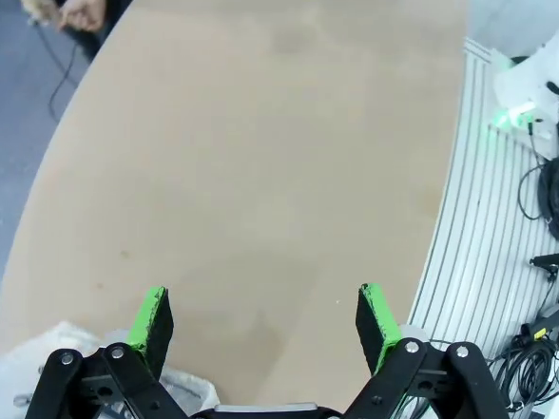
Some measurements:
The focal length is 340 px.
The Euclidean distance from the spot at pixel (482, 223) to the table located at (253, 169) measures 50.9 cm.
How much farther the spot at pixel (482, 223) is than the spot at pixel (323, 175) from the camera: 16.9 cm.
From the spot at pixel (553, 277) to the spot at pixel (357, 174) it is 64.3 cm.
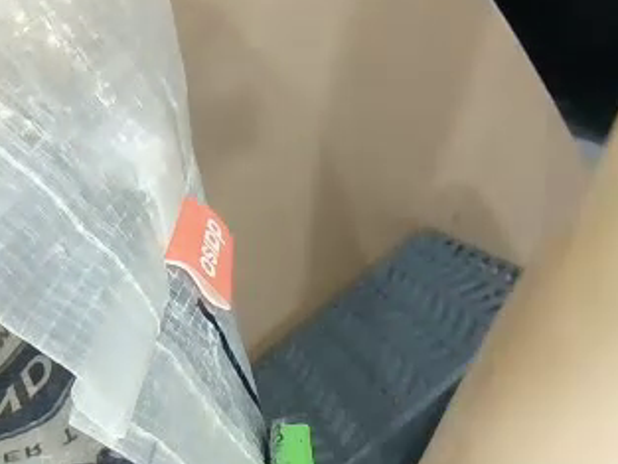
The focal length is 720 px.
The Euclidean distance from the spot at pixel (247, 162) to the spot at pixel (245, 14) measures 7.8 cm.
From the spot at pixel (279, 230) to the spot at pixel (382, 354) it is 9.7 cm.
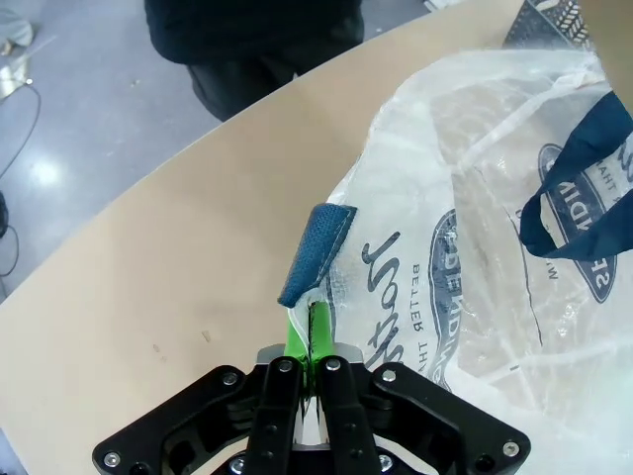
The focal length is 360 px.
The Euclidean distance from the spot at pixel (199, 106) to the spot at pixel (15, 217) measures 107.4 cm.
From the spot at pixel (433, 52) to the spot at pixel (134, 178) it is 129.3 cm.
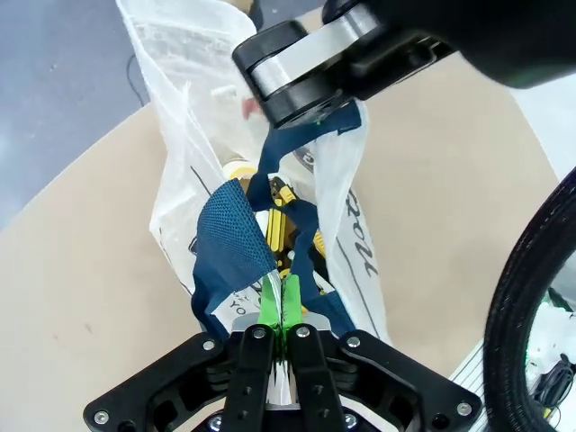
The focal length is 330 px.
The Euclidean distance from the spot at pixel (375, 158) to the spot at pixel (268, 373) measures 40.2 cm.
From the spot at pixel (431, 235) to the spot at pixel (31, 231) it is 57.5 cm.
